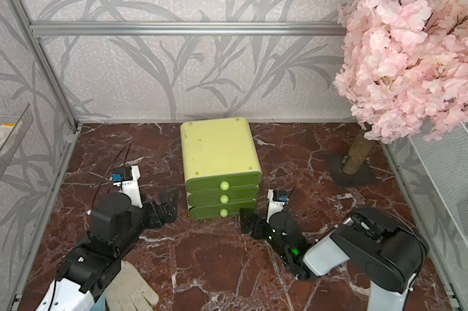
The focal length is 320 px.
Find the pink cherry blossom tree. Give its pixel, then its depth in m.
(421, 58), 0.680 m
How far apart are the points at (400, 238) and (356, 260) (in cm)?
7.8
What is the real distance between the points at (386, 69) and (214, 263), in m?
0.634
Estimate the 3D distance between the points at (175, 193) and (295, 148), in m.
0.581
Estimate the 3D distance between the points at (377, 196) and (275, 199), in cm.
39.8
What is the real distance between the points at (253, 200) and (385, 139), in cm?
39.5
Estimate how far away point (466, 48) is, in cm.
62.3
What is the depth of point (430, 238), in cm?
98.0
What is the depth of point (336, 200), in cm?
101.9
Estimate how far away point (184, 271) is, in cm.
87.2
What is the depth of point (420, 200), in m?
1.060
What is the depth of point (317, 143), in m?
1.172
